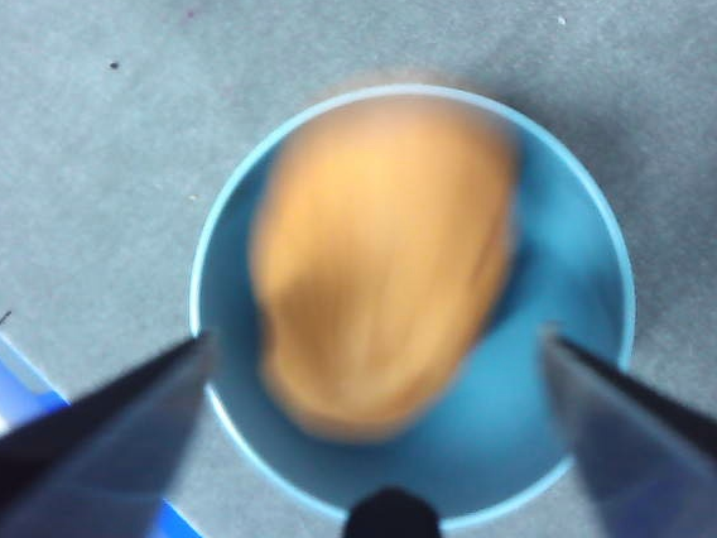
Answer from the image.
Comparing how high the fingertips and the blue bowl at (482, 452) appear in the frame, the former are higher.
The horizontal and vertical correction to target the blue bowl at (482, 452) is 29 mm to the right and 49 mm down.
